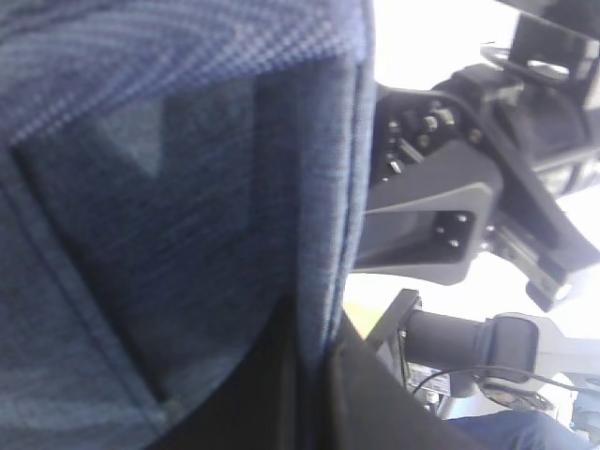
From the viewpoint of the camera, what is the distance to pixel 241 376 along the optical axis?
0.082 metres

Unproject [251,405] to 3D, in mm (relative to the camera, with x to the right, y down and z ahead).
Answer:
(-7, 30, 72)

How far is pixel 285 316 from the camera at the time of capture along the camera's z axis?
102 millimetres

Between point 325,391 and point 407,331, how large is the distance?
58.1 cm

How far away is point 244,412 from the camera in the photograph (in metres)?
0.070

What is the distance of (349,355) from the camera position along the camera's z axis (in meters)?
0.088

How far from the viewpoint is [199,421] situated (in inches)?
2.68

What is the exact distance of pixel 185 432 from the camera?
6.4 centimetres

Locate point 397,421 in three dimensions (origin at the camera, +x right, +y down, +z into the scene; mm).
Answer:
(14, 31, 67)

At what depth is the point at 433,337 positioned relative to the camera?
1.997ft

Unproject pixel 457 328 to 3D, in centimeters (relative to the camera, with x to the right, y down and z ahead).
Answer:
(20.7, 15.6, 60.8)

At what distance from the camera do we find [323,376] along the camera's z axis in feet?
0.274

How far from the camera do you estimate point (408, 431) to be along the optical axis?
0.212 ft
